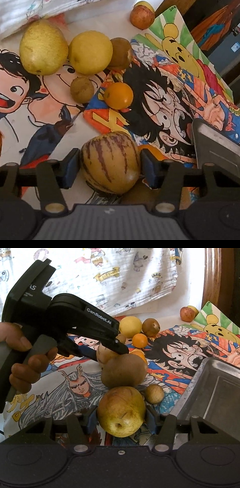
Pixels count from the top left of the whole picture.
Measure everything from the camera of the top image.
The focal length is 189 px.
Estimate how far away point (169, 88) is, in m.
0.343
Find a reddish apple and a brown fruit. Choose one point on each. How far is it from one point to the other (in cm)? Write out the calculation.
Reddish apple: at (142, 17), depth ≈ 42.4 cm
Brown fruit: at (120, 52), depth ≈ 25.7 cm
Offset across the image ≈ 16.0 cm
Depth offset = 42.4 − 25.7 = 16.7 cm
Distance = √(offset across the image² + depth offset²) = √(16.0² + 16.7²) = 23.1 cm
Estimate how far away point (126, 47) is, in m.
0.260
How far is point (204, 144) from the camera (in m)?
0.293
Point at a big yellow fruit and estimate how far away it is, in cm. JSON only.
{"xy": [44, 47], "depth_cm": 17.3}
